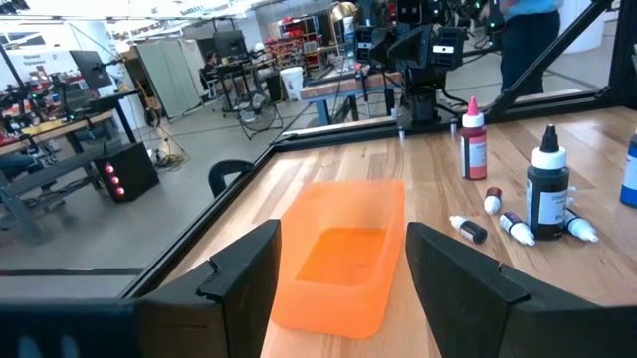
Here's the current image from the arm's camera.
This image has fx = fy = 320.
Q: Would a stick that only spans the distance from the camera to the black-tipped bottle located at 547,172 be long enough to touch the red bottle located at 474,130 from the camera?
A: No
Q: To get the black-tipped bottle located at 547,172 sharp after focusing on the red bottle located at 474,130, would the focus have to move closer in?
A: Yes
